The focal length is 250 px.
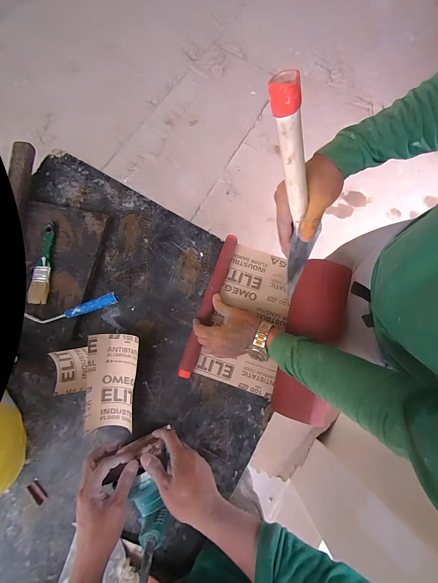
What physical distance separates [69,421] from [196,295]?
36.7 centimetres

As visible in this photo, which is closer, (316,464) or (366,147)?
(366,147)

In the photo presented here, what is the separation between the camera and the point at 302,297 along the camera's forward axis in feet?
1.646

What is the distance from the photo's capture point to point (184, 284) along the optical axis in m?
0.571

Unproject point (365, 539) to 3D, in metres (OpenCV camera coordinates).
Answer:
(0.428, 0.728, 0.730)

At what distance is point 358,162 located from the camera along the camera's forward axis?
0.335 m

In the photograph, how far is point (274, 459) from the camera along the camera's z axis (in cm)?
126.7

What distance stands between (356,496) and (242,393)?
2.356 feet

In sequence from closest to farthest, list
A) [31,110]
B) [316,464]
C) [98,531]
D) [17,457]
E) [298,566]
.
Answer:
1. [298,566]
2. [98,531]
3. [17,457]
4. [316,464]
5. [31,110]

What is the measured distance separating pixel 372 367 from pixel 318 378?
3.07 inches

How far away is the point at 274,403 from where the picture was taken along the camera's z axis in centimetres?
48.4

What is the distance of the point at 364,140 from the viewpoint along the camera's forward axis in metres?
0.318

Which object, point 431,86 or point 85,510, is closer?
point 431,86

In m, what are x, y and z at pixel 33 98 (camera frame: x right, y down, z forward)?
(-1.171, -1.221, 1.578)

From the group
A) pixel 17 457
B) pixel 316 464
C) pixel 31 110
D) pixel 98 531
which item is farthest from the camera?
pixel 31 110

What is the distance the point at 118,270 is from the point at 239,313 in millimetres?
296

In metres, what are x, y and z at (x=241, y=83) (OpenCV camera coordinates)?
(0.152, -1.396, 1.674)

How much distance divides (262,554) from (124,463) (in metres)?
0.234

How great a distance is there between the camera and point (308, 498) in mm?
988

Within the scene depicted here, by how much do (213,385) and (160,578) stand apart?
33.5cm

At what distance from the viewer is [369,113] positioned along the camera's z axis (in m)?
1.604

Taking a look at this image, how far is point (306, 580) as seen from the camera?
27.6 cm
